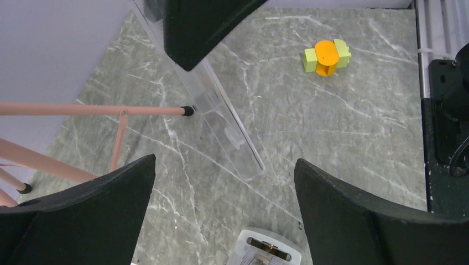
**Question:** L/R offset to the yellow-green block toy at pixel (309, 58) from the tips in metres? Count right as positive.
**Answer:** 0.146

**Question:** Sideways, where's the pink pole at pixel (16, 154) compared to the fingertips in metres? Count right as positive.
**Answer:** -0.236

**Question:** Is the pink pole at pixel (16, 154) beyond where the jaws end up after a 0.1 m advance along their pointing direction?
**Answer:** no

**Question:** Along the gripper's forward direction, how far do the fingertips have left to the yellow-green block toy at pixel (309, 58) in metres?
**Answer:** 0.315

